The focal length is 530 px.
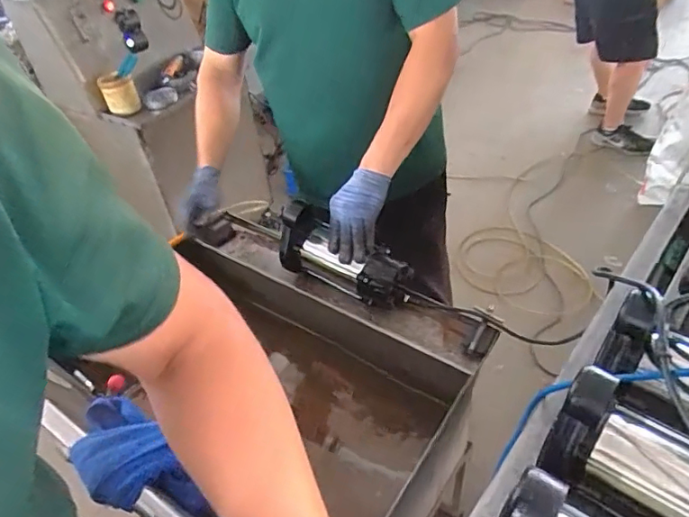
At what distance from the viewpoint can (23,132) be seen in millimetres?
243

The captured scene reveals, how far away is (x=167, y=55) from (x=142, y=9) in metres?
0.156

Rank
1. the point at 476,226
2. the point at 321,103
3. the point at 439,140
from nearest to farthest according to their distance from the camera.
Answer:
the point at 321,103, the point at 439,140, the point at 476,226

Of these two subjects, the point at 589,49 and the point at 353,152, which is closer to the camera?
the point at 353,152

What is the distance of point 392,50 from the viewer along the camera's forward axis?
952 millimetres

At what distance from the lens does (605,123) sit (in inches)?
92.19

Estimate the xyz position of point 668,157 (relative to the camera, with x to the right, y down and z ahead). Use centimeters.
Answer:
(122.7, -38.3, 199.8)

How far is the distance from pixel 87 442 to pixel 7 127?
40.9cm

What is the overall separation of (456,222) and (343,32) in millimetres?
1177

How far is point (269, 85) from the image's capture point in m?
1.064

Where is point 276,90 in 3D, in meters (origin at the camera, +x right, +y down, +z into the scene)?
(-0.136, -0.338, 1.063)

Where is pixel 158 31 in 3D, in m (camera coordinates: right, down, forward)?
(-0.617, -0.752, 1.748)

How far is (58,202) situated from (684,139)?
2.267 metres

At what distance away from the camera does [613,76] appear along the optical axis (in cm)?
212.1

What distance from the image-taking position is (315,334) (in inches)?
42.66

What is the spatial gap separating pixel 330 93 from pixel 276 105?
113mm

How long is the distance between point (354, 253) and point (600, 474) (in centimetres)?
52.2

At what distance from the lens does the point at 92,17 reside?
160.8 cm

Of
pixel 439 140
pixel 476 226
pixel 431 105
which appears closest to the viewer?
pixel 431 105

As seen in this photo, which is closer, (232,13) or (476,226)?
(232,13)

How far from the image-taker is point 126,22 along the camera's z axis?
5.447 ft

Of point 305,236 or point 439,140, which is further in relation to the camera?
point 439,140

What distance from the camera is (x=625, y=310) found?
579 millimetres
